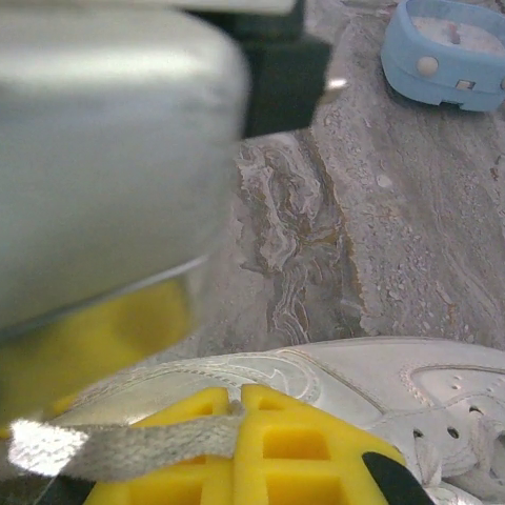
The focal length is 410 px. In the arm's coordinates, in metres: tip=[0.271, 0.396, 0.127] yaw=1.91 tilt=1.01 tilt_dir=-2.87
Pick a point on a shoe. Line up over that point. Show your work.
Shoe: at (472, 415)
Going straight down, the gripper lands at: (212, 459)
Offset right in the picture ≈ 0.084 m
Offset up in the picture ≈ 0.005 m
Picture right, in the arm's axes = (cos(yaw), sin(yaw)) = (cos(1.91), sin(1.91)) = (-0.333, 0.943)
Picture up, in the arm's axes = (-sin(yaw), cos(yaw)) = (-0.943, -0.333)
Move = offset right * picture right + offset up * picture up = 0.084 * (-0.333, 0.943) + 0.005 * (-0.943, -0.333) = (-0.033, 0.078) m
Target = tip + move = (0.271, 0.396) + (-0.033, 0.078) = (0.238, 0.474) m
Distance to move = sqrt((-0.033)^2 + 0.078^2) = 0.085 m
Already lined up (within 0.02 m)? 0.085 >= 0.02, so no
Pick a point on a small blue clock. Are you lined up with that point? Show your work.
Small blue clock: at (449, 52)
Going straight down, the gripper lands at: (212, 459)
Offset right in the picture ≈ 0.150 m
Offset up in the picture ≈ 0.230 m
Picture right, in the arm's axes = (cos(yaw), sin(yaw)) = (cos(1.91), sin(1.91)) = (-0.333, 0.943)
Picture up, in the arm's axes = (-sin(yaw), cos(yaw)) = (-0.943, -0.333)
Move = offset right * picture right + offset up * picture up = 0.150 * (-0.333, 0.943) + 0.230 * (-0.943, -0.333) = (-0.267, 0.065) m
Target = tip + move = (0.271, 0.396) + (-0.267, 0.065) = (0.004, 0.461) m
Distance to move = sqrt((-0.267)^2 + 0.065^2) = 0.275 m
Lined up (within 0.02 m)? 0.275 >= 0.02, so no
